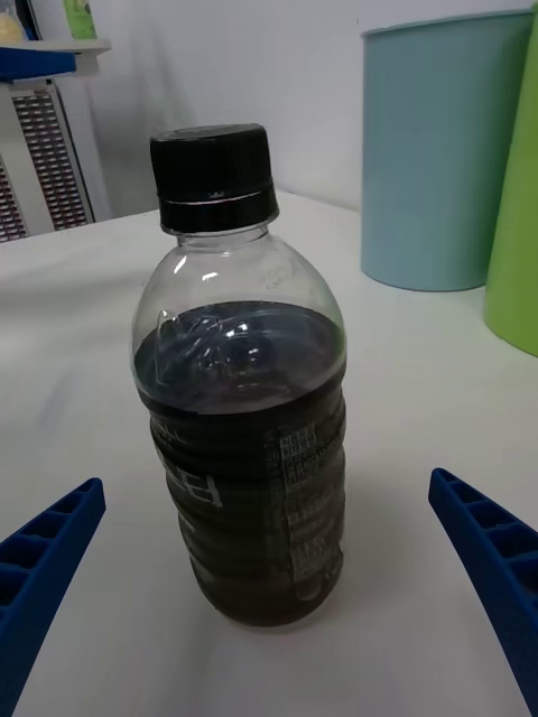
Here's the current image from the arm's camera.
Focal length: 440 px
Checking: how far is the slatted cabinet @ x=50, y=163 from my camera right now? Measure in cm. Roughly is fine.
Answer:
278 centimetres
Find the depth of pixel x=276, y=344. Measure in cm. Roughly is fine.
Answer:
12 centimetres
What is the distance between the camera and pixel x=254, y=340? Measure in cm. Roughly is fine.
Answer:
12 centimetres
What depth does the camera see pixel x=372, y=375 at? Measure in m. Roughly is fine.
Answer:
0.33 metres
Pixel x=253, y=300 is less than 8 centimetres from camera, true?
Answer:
no
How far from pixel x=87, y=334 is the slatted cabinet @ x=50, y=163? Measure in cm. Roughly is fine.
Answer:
292 centimetres
